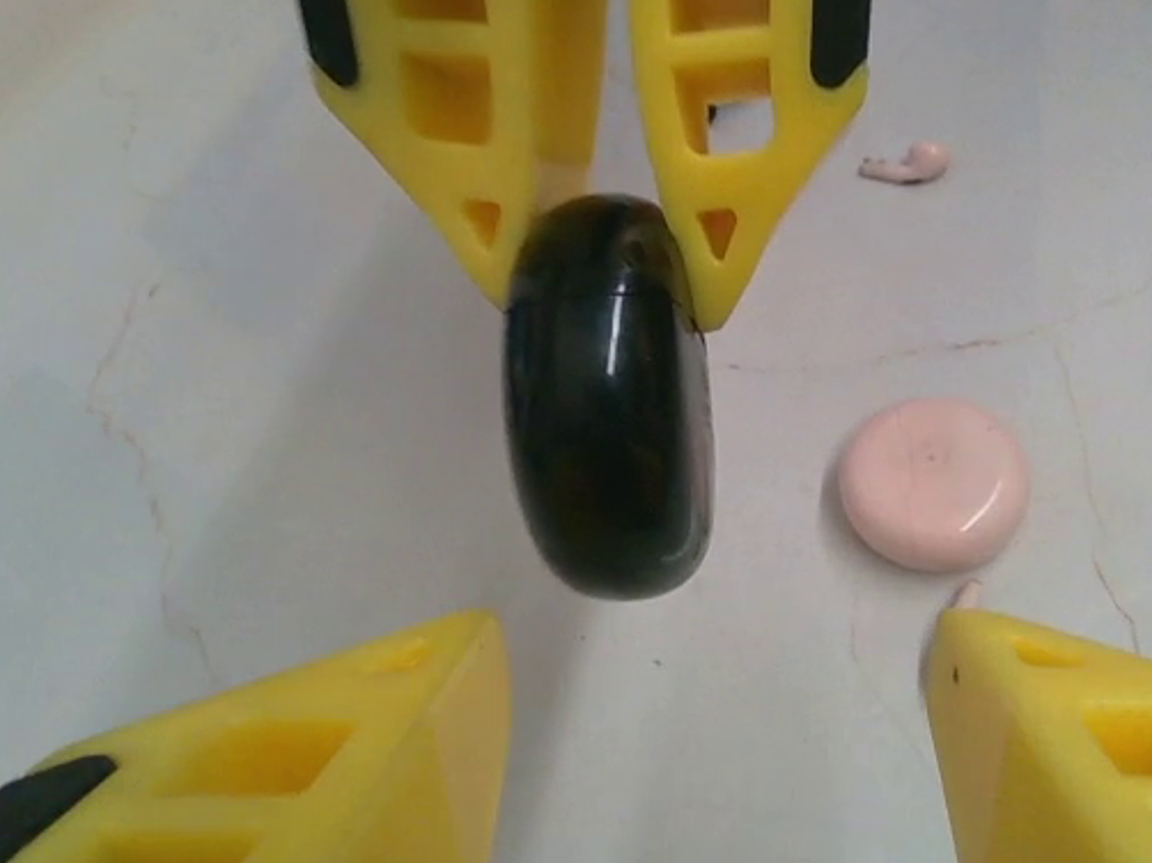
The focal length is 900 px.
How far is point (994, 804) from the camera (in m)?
0.07
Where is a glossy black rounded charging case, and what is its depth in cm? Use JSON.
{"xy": [609, 437], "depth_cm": 9.5}
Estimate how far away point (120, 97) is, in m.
0.55
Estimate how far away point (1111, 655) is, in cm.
7.7
